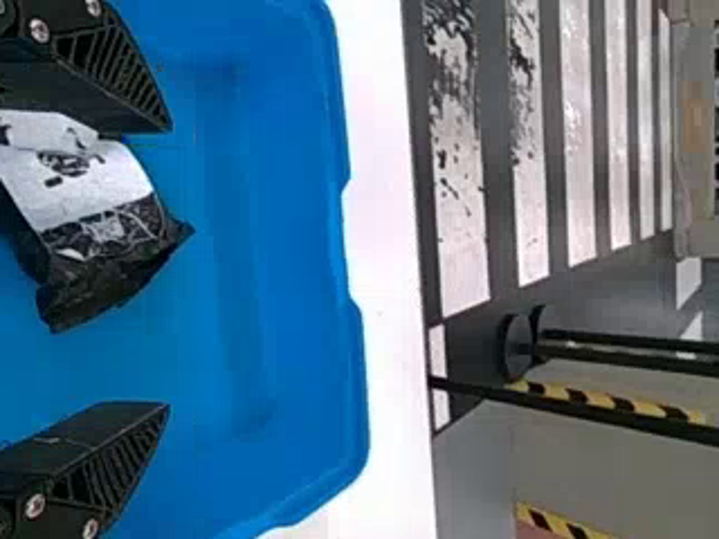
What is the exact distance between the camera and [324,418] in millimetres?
335

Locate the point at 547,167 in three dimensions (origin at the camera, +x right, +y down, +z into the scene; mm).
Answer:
(1062, -582, 2778)

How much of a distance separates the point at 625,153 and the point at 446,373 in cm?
311.6

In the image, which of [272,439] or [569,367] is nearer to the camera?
[272,439]

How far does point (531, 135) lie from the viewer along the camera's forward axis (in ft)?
8.558

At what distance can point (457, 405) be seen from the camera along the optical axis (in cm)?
205.3

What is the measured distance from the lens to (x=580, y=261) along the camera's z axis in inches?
128.10

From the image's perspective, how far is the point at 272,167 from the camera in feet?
1.071

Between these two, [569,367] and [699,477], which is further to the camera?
[569,367]

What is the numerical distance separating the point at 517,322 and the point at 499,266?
32.3 cm

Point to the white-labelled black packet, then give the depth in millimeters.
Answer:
(70, 207), 219 millimeters

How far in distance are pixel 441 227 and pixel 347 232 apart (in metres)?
1.569

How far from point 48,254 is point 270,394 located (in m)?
0.184

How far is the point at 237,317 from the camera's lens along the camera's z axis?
0.340m

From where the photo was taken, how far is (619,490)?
2.143m

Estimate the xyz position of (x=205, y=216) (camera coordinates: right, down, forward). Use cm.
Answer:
(-10.3, -3.6, 32.4)

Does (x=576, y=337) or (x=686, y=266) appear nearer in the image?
(x=576, y=337)

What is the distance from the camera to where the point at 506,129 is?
2.377 meters
